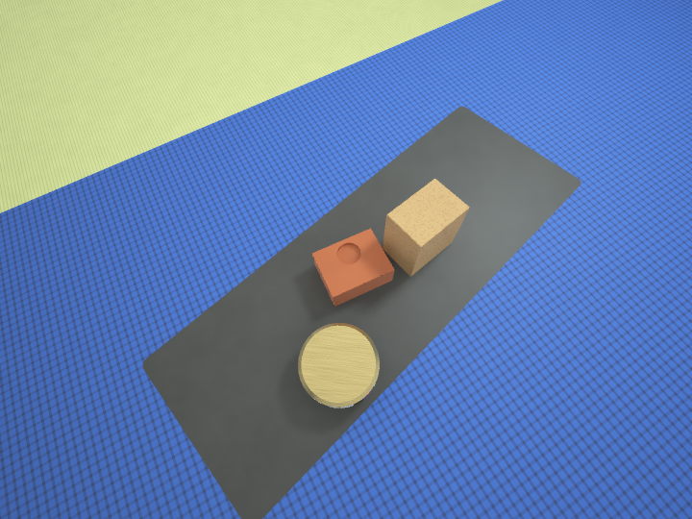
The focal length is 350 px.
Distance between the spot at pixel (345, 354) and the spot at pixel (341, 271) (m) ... 0.094 m
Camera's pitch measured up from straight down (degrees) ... 25°
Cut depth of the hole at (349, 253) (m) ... 0.005 m
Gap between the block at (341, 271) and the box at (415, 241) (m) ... 0.009 m
